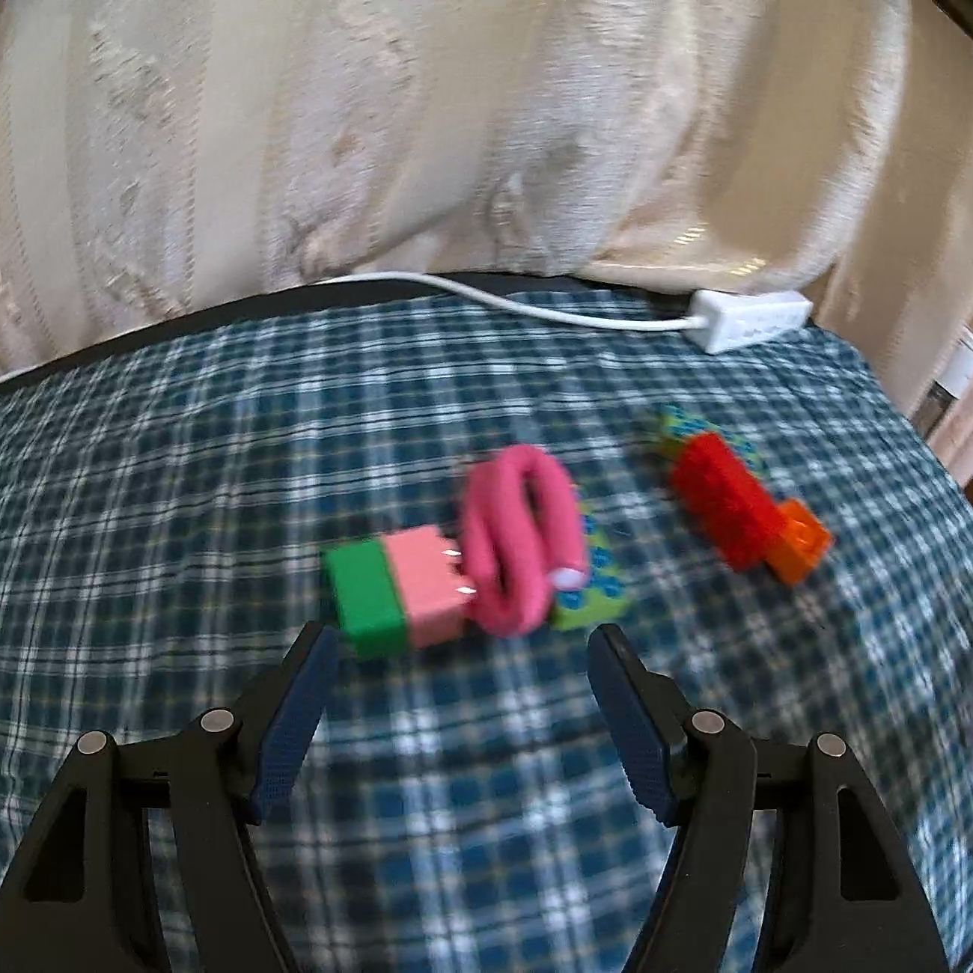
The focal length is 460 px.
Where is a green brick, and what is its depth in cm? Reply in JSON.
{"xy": [373, 620], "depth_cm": 14.0}
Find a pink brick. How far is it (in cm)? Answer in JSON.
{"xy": [435, 596], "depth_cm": 14.7}
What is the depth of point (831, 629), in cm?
16.8
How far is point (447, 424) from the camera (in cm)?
24.2
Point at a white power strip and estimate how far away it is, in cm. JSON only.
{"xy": [739, 322], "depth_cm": 29.7}
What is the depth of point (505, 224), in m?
0.293
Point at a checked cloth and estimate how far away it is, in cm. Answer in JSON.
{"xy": [98, 545], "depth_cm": 18.2}
